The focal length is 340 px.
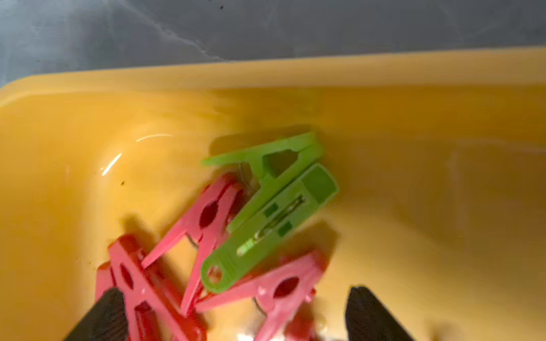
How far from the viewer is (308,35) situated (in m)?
0.134

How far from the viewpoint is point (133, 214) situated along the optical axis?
0.161 m

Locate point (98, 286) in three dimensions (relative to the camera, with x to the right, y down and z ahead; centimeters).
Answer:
(-8.0, 4.9, 15.7)

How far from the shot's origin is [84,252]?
0.162 metres

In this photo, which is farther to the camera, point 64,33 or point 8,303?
point 64,33

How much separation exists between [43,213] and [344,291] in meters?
0.123

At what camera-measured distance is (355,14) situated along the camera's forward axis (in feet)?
0.425

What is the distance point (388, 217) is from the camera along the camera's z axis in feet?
0.432

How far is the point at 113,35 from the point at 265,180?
0.342 feet

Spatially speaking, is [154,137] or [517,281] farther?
[154,137]

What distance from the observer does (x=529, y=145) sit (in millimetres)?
119

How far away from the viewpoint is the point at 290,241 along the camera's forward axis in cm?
14.1

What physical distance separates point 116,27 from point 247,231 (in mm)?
114

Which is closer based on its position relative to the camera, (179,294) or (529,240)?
(529,240)

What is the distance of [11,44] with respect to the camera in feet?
0.573

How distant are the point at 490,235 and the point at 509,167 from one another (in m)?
0.021

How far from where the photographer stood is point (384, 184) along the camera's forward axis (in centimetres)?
13.1

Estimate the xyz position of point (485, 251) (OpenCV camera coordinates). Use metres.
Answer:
(0.067, 0.023, 0.126)

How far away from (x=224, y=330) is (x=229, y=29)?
11.9 centimetres

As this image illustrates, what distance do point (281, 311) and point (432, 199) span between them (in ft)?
0.211

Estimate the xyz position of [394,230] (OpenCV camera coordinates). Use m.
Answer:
(0.041, 0.018, 0.132)
